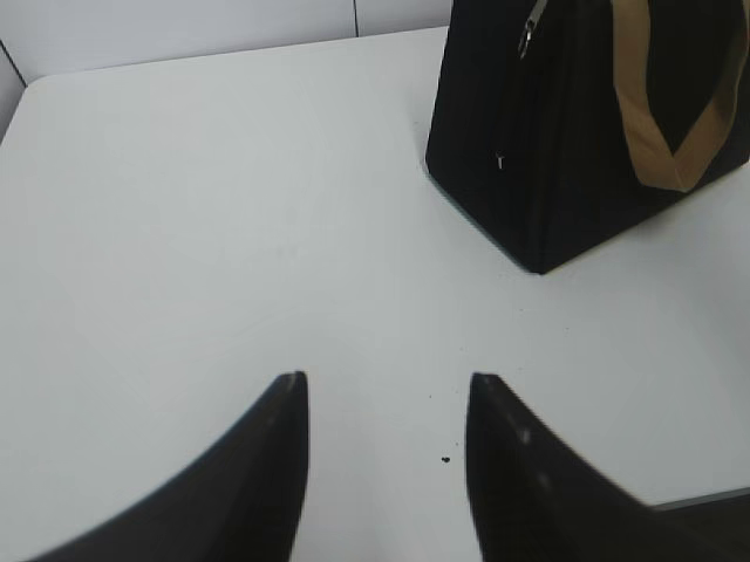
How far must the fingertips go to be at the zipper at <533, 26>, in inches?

10.7 in.

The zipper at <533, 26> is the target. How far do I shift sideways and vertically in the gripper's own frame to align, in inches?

Right by 3.2 in / up by 3.3 in.

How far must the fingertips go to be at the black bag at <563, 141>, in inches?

10.7 in.

